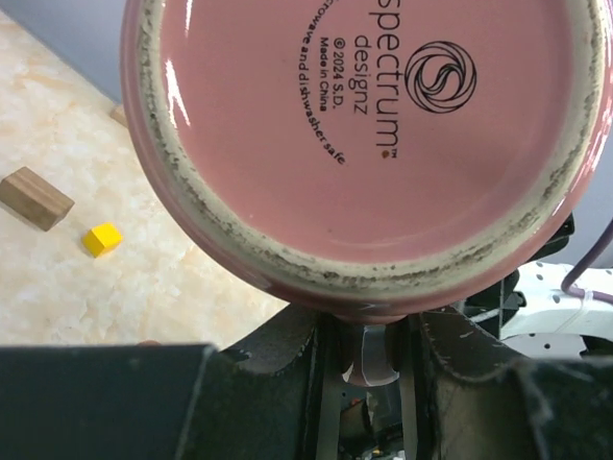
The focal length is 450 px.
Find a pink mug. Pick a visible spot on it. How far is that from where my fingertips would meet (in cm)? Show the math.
Where the fingertips would meet: at (370, 268), depth ≈ 14.9 cm
Pink mug: at (370, 99), depth ≈ 6.7 cm
Forward = object depth − fingertip depth = 6.7 − 14.9 = -8.2 cm
Right of the fingertips ≈ 0.0 cm
Down from the fingertips ≈ -3.6 cm
Distance = √(forward² + right² + down²) = √((-8.2)² + 0.0² + (-3.6)²) = 9.0 cm
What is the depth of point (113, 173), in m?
0.58
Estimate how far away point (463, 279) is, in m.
0.07
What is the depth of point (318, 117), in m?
0.07
